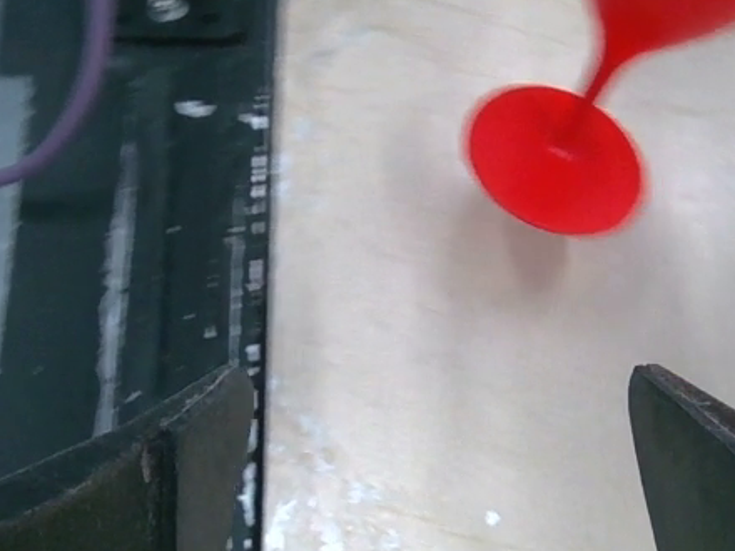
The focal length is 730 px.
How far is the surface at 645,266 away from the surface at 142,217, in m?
0.230 m.

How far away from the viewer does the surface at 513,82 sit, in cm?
35.1 cm.

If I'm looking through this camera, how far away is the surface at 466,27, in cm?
36.0 cm.

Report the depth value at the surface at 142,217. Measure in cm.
34.1 cm.

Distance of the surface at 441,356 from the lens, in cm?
32.1 cm.

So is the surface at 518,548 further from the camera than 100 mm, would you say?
Yes.

